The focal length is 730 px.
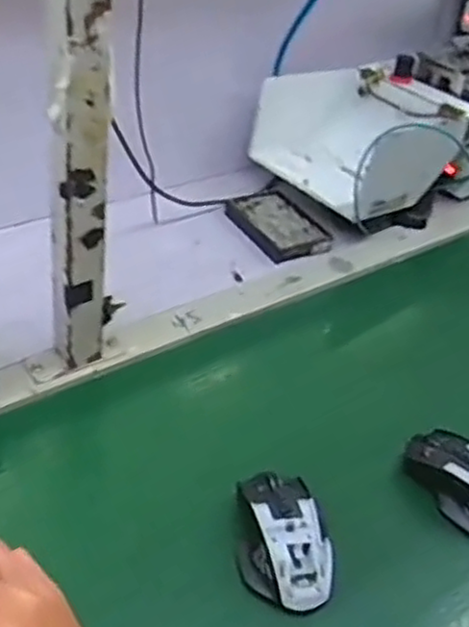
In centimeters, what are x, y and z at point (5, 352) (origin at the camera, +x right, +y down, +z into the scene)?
(-28.7, 4.7, 90.4)

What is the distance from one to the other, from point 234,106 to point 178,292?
31.6cm

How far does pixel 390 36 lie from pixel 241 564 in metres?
0.868

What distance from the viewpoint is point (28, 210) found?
867mm

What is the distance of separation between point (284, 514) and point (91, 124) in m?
0.348

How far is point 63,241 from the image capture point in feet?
2.109

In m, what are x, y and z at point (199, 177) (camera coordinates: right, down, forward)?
(-0.054, -0.208, 1.090)

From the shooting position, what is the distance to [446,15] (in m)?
1.134

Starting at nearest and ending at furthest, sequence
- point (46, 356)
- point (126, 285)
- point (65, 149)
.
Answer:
point (65, 149) → point (46, 356) → point (126, 285)

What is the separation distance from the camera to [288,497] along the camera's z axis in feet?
1.993

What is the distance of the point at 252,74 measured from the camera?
3.219 ft

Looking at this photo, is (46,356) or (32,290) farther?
(32,290)

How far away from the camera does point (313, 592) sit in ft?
1.877

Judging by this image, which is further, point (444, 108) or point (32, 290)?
point (444, 108)

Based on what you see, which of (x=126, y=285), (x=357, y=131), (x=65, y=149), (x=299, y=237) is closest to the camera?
(x=65, y=149)

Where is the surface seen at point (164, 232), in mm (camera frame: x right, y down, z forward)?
(-92, -107, 941)

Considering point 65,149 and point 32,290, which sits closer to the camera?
point 65,149

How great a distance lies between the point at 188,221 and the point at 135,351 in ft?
0.856

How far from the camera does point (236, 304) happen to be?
0.852 metres

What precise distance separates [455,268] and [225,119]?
0.380 metres

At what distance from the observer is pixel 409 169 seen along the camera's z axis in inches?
38.22

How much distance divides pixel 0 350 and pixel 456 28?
0.855m

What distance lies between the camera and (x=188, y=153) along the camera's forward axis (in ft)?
3.506
